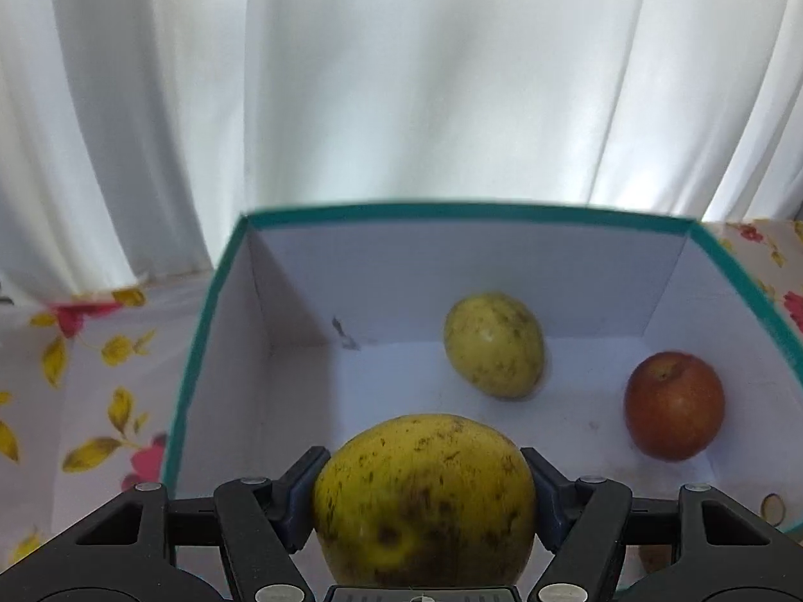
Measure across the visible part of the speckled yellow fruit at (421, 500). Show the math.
Actual size ≈ 5.4 cm
Endpoints: (312, 500), (535, 500)
Apparent size = 535 - 312 = 223 px
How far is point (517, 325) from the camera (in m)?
0.27
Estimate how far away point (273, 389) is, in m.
0.30
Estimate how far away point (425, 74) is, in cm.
31.0
